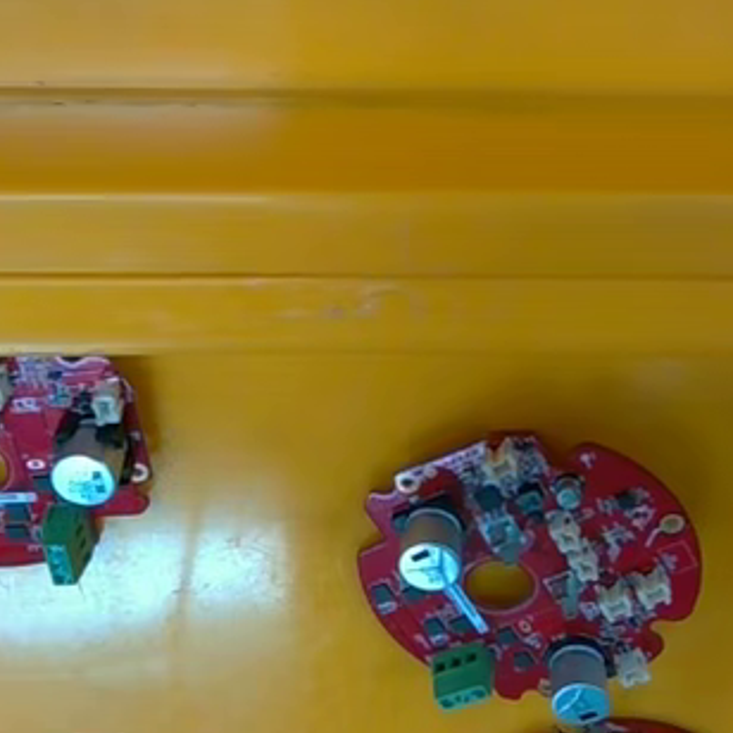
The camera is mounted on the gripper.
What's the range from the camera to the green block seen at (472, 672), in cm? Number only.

26.3

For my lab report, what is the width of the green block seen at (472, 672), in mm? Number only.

18

